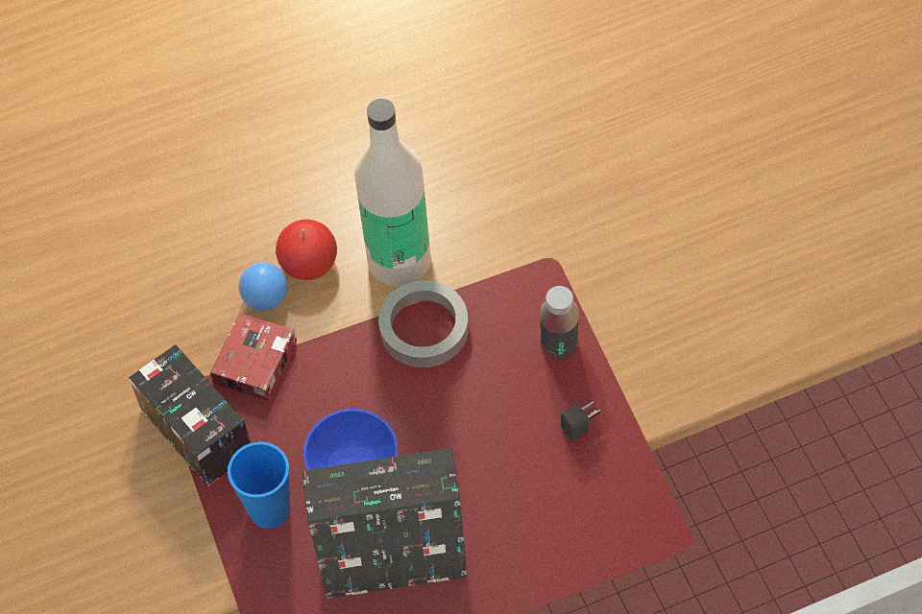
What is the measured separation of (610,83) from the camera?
98.19 inches

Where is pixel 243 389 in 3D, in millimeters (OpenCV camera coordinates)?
(-249, 94, 2279)

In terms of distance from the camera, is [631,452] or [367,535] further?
[631,452]

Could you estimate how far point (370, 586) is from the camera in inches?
84.46

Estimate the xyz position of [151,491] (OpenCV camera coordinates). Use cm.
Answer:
(-34.7, 20.7, 223.1)

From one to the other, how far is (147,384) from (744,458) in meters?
1.098

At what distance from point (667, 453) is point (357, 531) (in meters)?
1.052

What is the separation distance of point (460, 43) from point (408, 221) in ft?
1.253

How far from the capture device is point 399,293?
232.2 centimetres

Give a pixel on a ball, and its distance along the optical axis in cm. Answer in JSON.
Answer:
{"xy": [262, 286], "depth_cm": 230.0}

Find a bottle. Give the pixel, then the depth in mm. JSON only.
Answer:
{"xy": [559, 324], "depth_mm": 2229}

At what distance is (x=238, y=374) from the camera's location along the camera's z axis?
2.271 metres

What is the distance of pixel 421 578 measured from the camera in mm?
2146

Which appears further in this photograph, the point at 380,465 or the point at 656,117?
the point at 656,117

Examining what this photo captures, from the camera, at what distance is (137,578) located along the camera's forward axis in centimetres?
217.8

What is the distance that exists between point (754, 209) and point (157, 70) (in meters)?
0.774

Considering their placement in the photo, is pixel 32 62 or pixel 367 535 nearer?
pixel 367 535

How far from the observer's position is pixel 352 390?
228.6 cm

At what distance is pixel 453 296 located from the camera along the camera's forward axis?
7.600 ft
